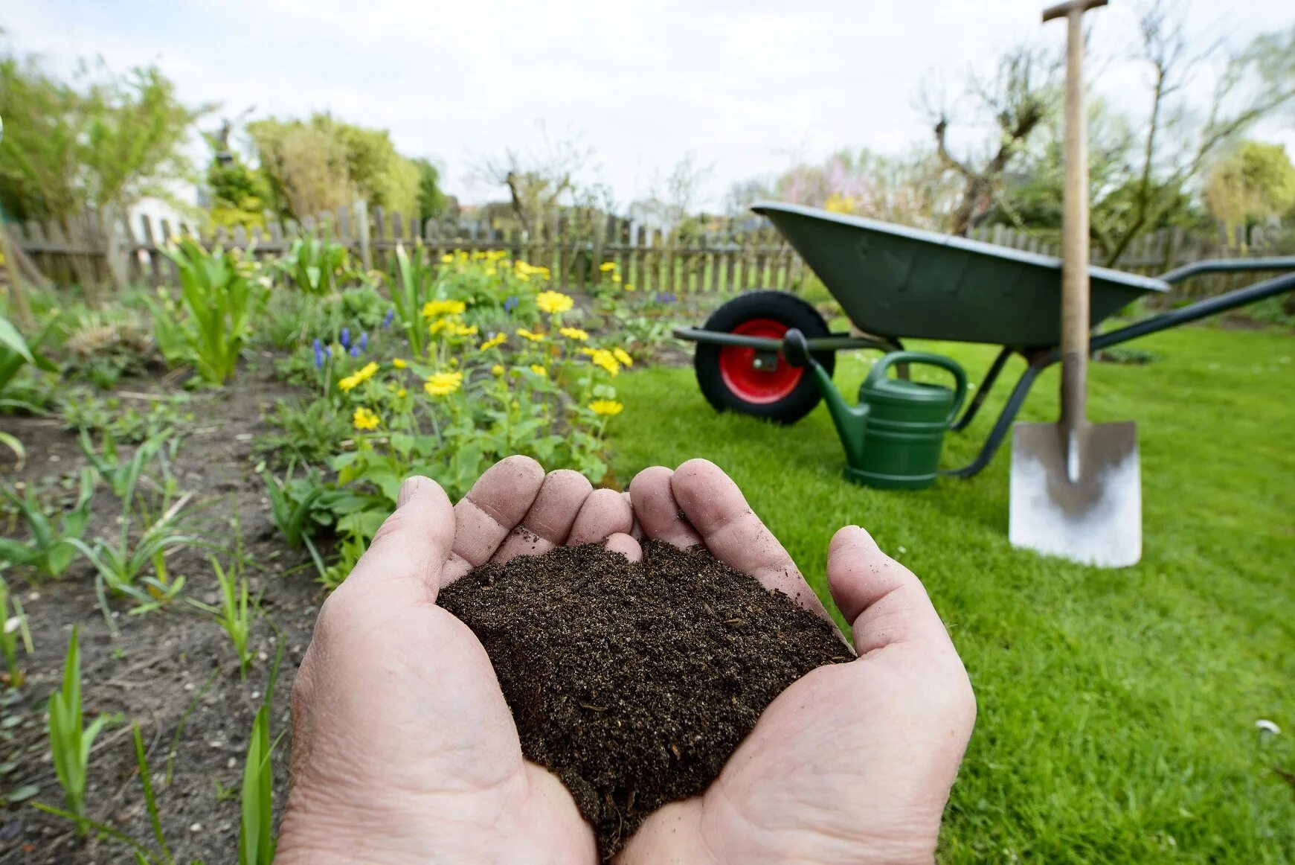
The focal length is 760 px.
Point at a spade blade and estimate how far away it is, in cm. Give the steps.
Location: (1080, 499)
Opposite edges: (1031, 424), (1127, 566)
Apparent size = √((1127 − 1031)² + (566 − 424)²) = 171 px
True size ≈ 28.8 cm
Distance = focal length × true size ÷ apparent size = 760 × 28.8 ÷ 171 = 128.0 cm
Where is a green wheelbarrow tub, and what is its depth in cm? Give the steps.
Location: (942, 279)
Opposite edges: (755, 209), (1163, 291)
Apparent size = √((1163 − 755)² + (291 − 209)²) = 416 px
True size ≈ 84.2 cm
Distance = focal length × true size ÷ apparent size = 760 × 84.2 ÷ 416 = 153.8 cm
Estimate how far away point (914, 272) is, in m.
1.532
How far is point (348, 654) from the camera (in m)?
0.518
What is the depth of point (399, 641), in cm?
52.5
